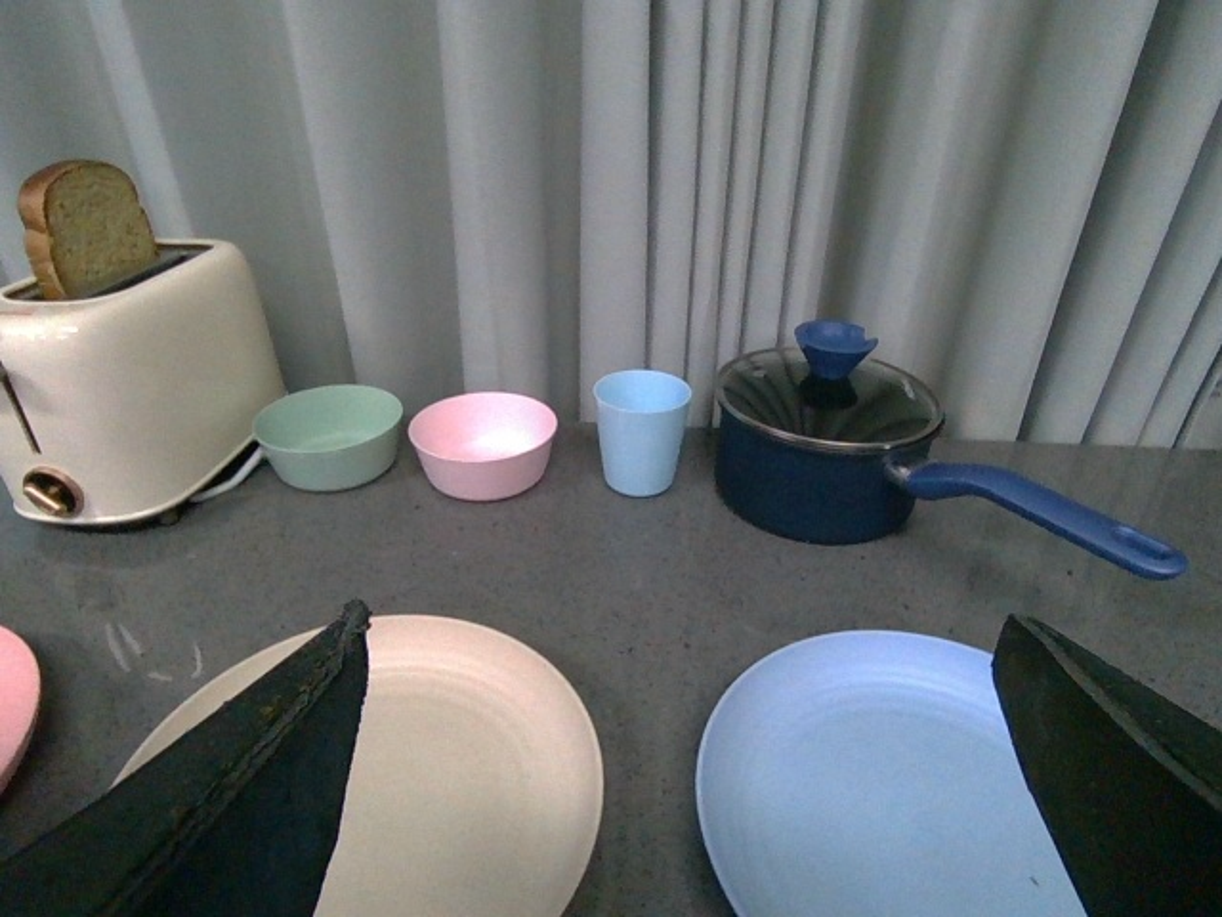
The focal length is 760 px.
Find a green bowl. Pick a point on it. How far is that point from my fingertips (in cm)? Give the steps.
Where the fingertips would meet: at (671, 638), depth: about 10.0 cm
Green bowl: at (346, 419), depth: about 65.8 cm
Forward = object depth - fingertip depth = 65.8 - 10.0 = 55.8 cm
Right of the fingertips: about -23.7 cm
Down from the fingertips: about -6.4 cm
Total distance = sqrt(forward^2 + right^2 + down^2) = sqrt(55.8^2 + (-23.7)^2 + (-6.4)^2) = 61.0 cm
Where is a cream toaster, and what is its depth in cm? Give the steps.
Pixel: (138, 383)
Opposite edges: (103, 293), (165, 510)
Size in the image = sqrt((165 - 103)^2 + (510 - 293)^2) = 226 px
Actual size: about 15.4 cm
Depth = focal length * actual size / size in the image = 760 * 15.4 / 226 = 51.8 cm
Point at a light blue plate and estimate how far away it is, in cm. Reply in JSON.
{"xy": [863, 791], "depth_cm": 37.2}
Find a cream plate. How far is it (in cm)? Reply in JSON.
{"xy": [472, 803], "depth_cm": 35.7}
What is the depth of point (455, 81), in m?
0.551
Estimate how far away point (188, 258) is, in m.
0.577
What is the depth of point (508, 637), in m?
0.420
